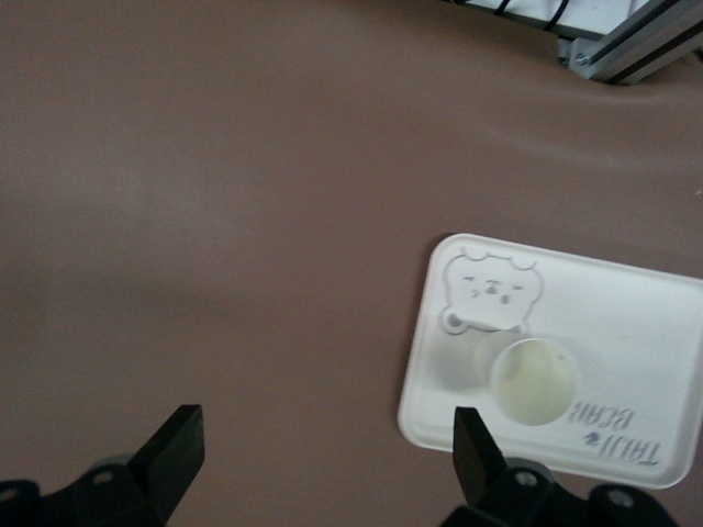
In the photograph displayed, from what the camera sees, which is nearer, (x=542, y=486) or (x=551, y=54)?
(x=542, y=486)

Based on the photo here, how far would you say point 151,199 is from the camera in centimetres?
42.5

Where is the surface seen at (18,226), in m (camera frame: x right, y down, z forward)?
(-0.339, -0.042, 0.425)

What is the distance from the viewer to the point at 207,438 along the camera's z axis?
0.438 meters

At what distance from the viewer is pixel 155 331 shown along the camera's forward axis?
432 mm

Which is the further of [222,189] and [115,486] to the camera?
[222,189]

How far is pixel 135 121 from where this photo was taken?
1.381 feet

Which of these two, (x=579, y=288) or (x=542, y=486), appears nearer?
(x=542, y=486)

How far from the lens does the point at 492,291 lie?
431 mm

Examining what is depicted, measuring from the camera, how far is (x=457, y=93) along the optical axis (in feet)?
1.393

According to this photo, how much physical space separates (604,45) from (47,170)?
55.3 centimetres

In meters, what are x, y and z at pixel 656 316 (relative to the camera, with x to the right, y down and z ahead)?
(0.312, 0.050, 0.437)

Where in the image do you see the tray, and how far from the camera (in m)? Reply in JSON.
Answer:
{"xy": [648, 318], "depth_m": 0.437}

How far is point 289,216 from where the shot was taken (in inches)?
16.85

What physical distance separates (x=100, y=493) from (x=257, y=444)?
365mm

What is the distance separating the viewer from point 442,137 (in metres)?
0.426

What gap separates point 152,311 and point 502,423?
37.8 cm

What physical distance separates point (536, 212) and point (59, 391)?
521 mm
